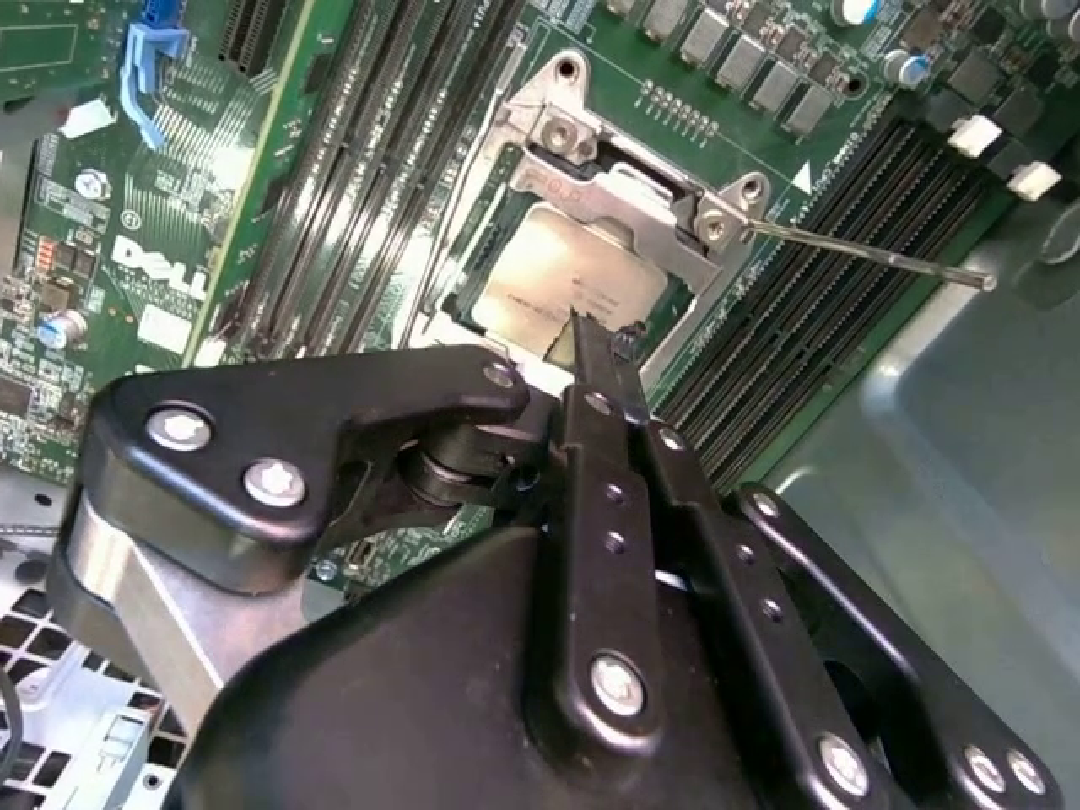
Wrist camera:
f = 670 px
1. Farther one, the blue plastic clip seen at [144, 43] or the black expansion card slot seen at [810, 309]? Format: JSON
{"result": "black expansion card slot"}
